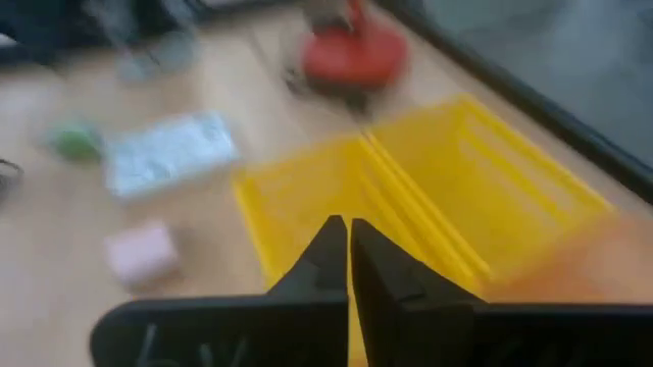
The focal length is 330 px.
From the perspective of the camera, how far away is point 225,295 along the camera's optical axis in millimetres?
257

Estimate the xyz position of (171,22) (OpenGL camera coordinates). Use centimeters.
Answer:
(-24.5, 25.5, -52.4)

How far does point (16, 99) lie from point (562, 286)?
646 mm

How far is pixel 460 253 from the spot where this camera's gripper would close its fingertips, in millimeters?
140

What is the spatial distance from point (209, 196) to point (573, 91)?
220.7 cm

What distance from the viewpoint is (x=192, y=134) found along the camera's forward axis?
0.36 m

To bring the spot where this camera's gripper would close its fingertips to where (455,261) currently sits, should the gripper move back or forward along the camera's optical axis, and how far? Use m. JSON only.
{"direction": "forward", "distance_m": 0.105}

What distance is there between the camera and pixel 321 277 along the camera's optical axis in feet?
0.21

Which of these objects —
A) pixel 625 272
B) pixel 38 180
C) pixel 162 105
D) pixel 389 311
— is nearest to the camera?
pixel 389 311

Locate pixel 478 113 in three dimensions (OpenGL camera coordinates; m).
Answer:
(0.141, 0.064, -0.306)

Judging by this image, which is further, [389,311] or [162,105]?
[162,105]

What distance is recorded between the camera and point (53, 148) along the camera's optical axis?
13.41 inches

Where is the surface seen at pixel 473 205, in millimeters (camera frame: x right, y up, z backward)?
(137, -21, -305)

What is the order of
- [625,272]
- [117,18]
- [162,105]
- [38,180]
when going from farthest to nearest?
[117,18] > [162,105] > [38,180] > [625,272]

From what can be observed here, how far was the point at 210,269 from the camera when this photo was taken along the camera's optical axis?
0.27 meters

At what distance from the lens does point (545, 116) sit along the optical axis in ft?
1.19

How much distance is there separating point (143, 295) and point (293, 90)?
0.28 m

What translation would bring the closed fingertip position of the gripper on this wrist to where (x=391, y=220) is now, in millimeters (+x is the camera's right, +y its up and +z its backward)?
(43, -13, -164)

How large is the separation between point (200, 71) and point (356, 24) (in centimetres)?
22.7

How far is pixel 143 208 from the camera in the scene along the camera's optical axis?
31.3cm

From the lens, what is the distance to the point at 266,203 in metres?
0.28

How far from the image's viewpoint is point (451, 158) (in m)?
0.34

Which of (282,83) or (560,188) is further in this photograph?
(282,83)

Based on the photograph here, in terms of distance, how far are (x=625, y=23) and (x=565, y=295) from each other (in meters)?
3.17

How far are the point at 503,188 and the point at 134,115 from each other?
0.42 m

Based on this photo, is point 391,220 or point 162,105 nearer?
point 391,220

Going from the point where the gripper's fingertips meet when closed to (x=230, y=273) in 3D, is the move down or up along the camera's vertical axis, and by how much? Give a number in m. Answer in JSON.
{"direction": "down", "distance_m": 0.056}
